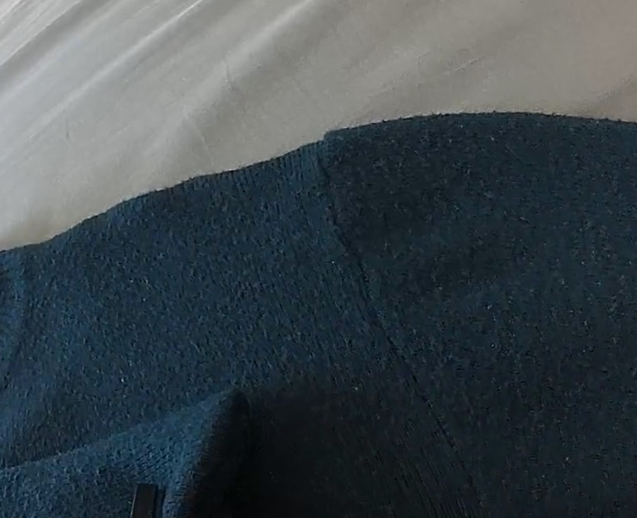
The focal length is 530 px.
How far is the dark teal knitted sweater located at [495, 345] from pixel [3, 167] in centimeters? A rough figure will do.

26 centimetres

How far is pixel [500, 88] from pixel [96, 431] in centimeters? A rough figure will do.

15 centimetres

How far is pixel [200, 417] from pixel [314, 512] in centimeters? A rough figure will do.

3 centimetres

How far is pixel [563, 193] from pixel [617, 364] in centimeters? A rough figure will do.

4 centimetres

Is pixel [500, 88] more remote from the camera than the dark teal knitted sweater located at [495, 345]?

yes

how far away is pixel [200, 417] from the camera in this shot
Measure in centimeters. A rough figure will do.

11 centimetres

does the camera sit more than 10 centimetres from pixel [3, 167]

yes

